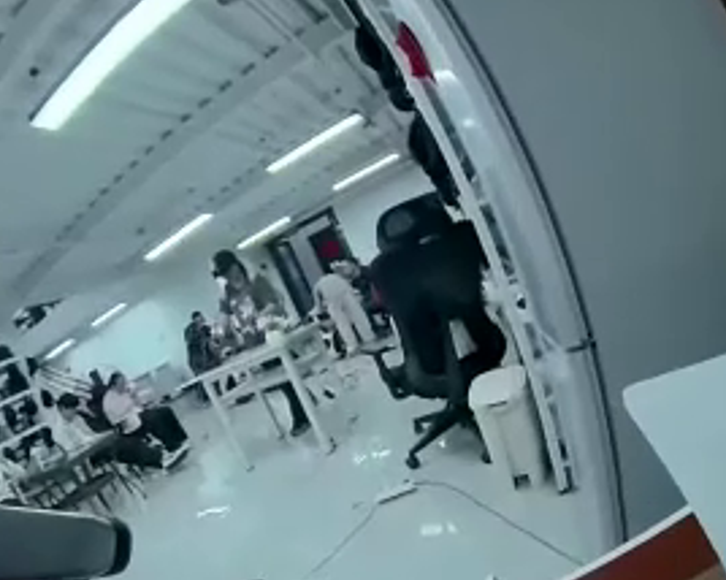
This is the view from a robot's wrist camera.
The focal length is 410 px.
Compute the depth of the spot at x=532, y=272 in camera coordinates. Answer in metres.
About 0.92 metres
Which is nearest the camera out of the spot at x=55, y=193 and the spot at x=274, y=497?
The spot at x=274, y=497
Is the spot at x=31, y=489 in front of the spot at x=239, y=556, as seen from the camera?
Nope
